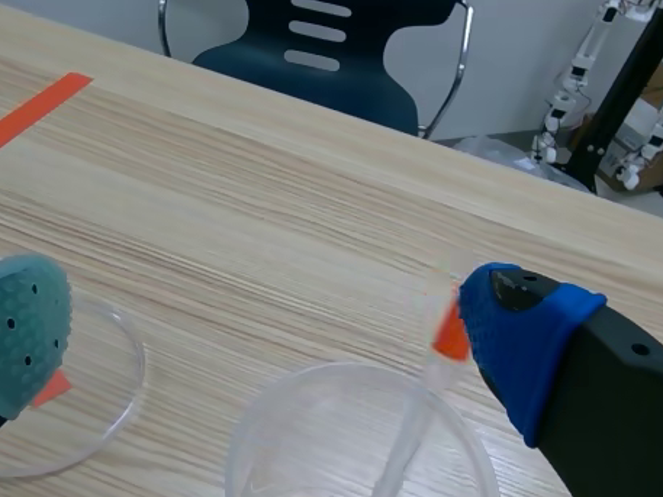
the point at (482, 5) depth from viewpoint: 1395 millimetres
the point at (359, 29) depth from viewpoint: 1047 millimetres
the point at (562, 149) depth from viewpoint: 1691 millimetres
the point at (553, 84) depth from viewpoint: 1575 millimetres
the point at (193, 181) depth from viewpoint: 368 millimetres
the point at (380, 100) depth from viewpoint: 1054 millimetres
